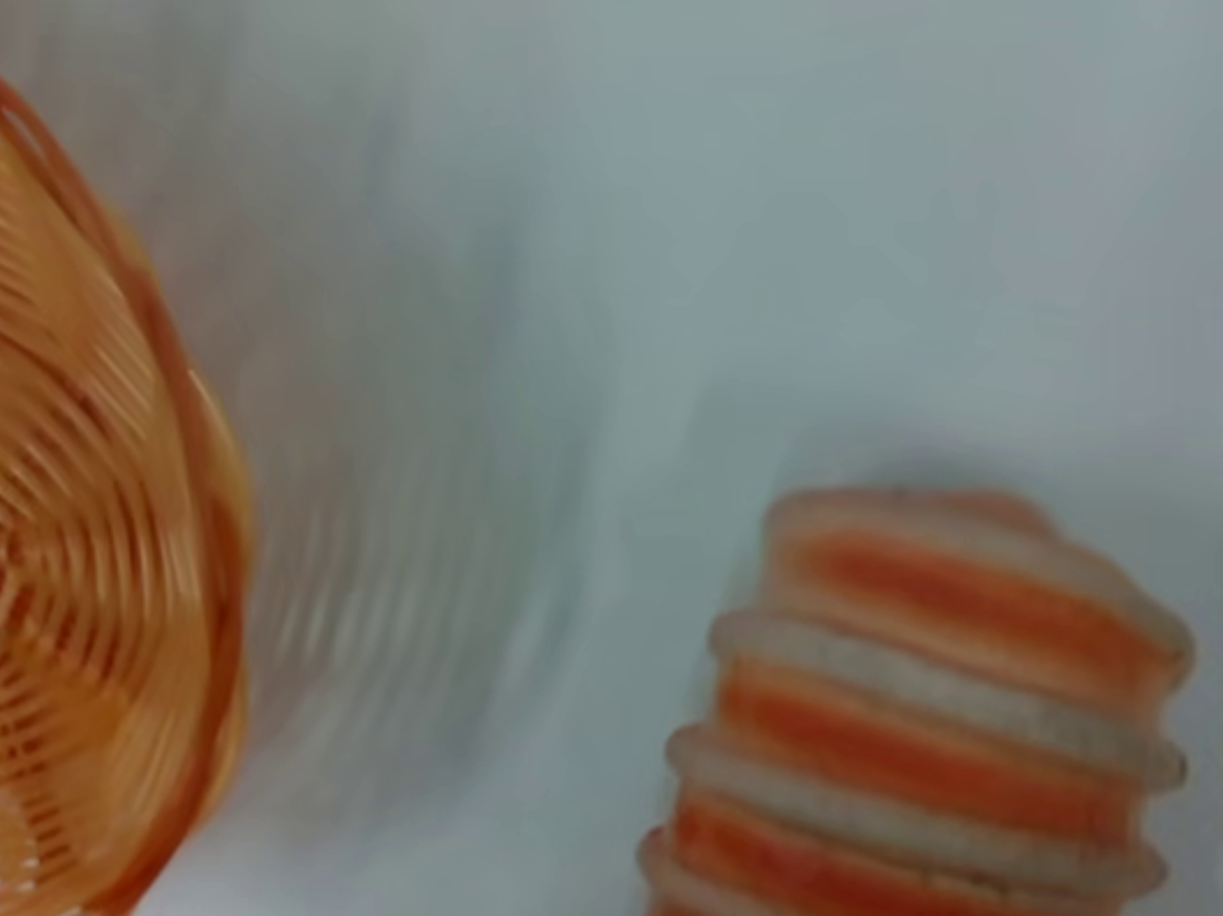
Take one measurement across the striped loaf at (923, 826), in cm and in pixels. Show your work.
True size ≈ 6.0 cm
Edge pixels: (681, 779), (1162, 874)
Size in pixels = √((1162 − 681)² + (874 − 779)²) = 490 px
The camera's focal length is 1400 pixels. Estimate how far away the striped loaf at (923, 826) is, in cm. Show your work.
Depth = focal length × true size / size in pixels = 1400 × 6.0 / 490 = 17.1 cm
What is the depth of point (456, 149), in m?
0.215
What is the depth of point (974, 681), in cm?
16.5
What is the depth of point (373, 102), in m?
0.218
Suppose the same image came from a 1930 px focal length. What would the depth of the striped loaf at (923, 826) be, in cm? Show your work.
Depth = focal length × true size / size in pixels = 1930 × 6.0 / 490 = 23.6 cm
